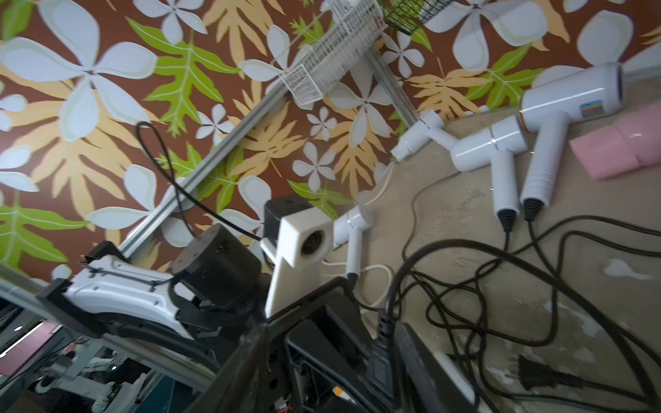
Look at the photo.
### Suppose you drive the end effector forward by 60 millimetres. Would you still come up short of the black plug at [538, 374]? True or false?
true

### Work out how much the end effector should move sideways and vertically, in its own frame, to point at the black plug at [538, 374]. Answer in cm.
20.8 centimetres to the right, then 15.6 centimetres down

